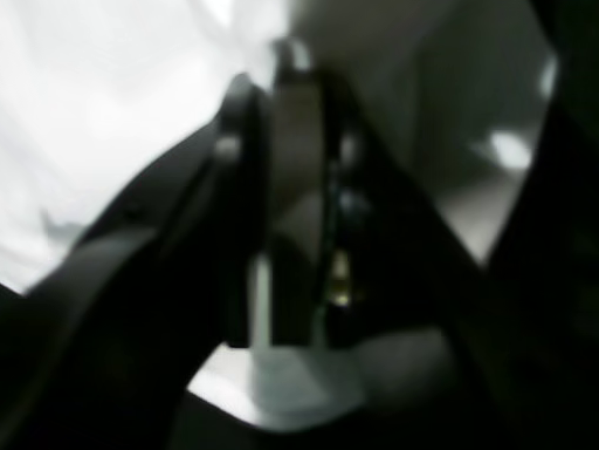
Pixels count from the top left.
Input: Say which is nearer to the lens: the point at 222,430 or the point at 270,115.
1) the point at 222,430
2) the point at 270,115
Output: 2) the point at 270,115
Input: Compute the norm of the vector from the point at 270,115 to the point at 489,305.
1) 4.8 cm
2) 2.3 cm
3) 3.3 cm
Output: 1) 4.8 cm
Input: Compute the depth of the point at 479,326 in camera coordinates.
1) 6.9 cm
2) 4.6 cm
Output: 1) 6.9 cm
